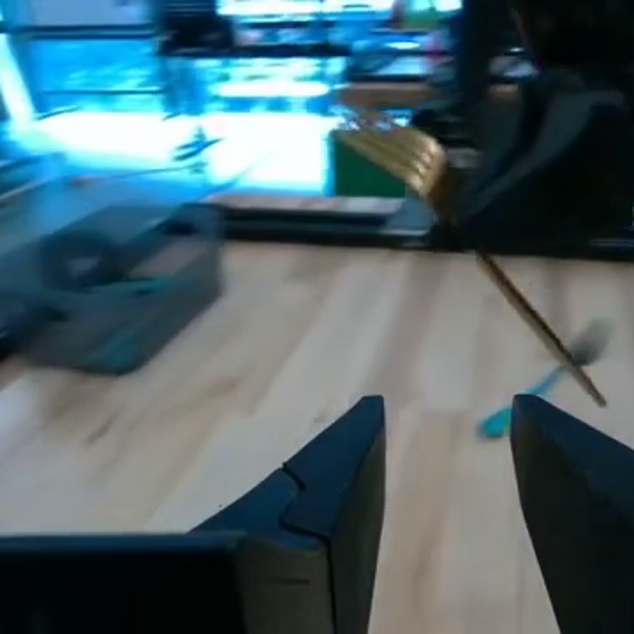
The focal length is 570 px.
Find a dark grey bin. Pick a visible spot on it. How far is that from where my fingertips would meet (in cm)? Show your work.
Where the fingertips would meet: at (449, 422), depth: about 11.0 cm
Dark grey bin: at (92, 309), depth: about 43.7 cm
Forward = object depth - fingertip depth = 43.7 - 11.0 = 32.7 cm
Right of the fingertips: about -24.4 cm
Down from the fingertips: about -2.9 cm
Straight-line distance = sqrt(forward^2 + right^2 + down^2) = sqrt(32.7^2 + (-24.4)^2 + (-2.9)^2) = 40.9 cm
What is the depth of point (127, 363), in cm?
46.8
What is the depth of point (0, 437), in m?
0.41
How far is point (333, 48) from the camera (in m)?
3.38
